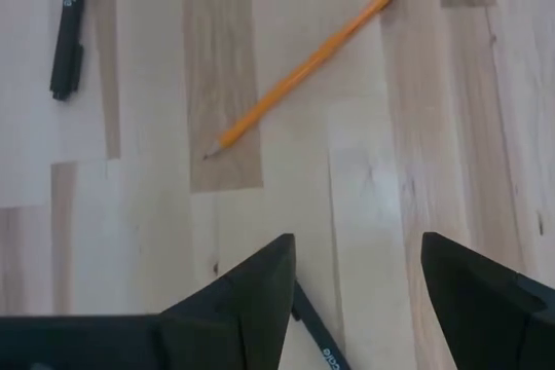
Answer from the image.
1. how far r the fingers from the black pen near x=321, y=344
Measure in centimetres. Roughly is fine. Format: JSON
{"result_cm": 12}
